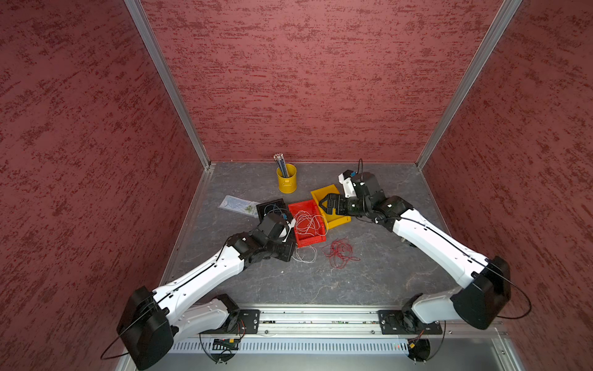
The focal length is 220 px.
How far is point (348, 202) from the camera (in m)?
0.69
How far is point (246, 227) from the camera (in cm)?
98.8
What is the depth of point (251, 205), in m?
1.04
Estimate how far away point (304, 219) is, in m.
1.00
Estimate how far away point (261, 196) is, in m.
1.10
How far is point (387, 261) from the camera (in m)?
0.89
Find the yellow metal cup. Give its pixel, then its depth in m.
(286, 185), 1.061 m
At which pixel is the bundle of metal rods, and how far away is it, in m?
(279, 157), 1.008 m
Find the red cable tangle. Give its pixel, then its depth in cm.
(338, 252), 92.0 cm
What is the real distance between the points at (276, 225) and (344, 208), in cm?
22.2
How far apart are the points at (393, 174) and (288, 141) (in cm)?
58.4
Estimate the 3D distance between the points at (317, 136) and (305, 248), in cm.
54.9
